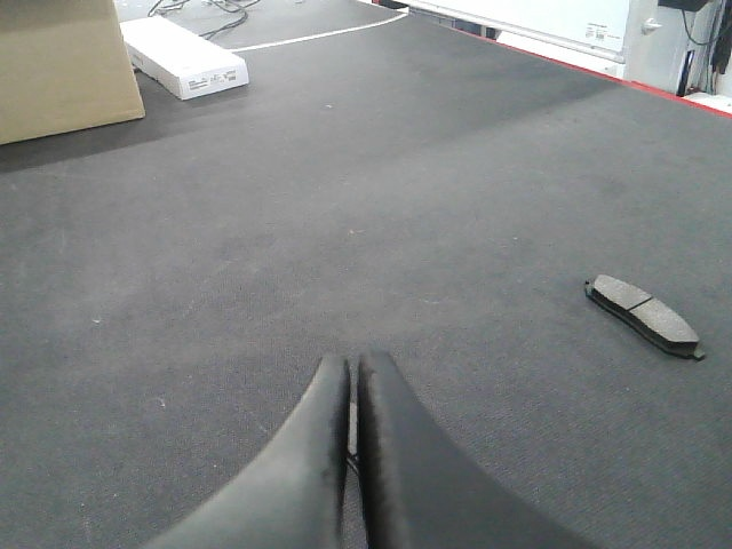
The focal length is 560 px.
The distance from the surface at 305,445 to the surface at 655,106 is 96 cm.
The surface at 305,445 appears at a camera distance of 8 cm.
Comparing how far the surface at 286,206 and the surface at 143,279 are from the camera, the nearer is the surface at 143,279.
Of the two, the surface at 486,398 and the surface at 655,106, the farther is the surface at 655,106.
